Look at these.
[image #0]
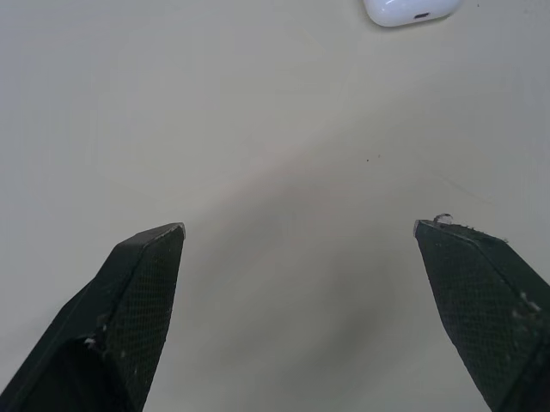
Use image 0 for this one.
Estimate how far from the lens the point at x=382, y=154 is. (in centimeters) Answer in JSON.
{"answer_cm": 15.2}
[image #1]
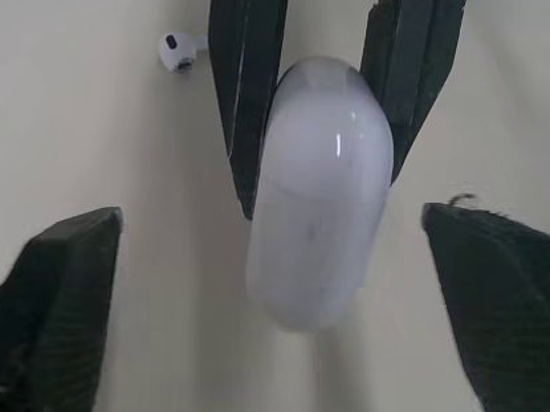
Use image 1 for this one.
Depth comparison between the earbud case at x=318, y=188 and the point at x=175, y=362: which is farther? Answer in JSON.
{"answer": "point at x=175, y=362"}
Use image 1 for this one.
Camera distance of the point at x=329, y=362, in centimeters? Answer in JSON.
{"answer_cm": 15.6}
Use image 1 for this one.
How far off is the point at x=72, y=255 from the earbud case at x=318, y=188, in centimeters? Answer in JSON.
{"answer_cm": 3.8}
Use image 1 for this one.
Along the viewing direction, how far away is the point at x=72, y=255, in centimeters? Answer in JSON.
{"answer_cm": 7.5}
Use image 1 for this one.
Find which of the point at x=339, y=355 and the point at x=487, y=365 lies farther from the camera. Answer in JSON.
{"answer": "point at x=339, y=355"}
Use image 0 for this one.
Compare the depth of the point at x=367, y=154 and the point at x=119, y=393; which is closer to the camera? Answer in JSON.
{"answer": "point at x=119, y=393"}
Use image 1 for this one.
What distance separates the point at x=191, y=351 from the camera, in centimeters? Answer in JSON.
{"answer_cm": 15.5}
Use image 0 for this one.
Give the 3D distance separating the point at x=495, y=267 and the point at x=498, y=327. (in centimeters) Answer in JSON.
{"answer_cm": 1.2}
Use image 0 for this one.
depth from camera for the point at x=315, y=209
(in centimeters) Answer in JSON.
{"answer_cm": 14.8}
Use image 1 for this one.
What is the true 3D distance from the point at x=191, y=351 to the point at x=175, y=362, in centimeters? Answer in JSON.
{"answer_cm": 0.5}
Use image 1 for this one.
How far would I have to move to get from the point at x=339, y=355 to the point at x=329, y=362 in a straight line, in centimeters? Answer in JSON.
{"answer_cm": 0.4}
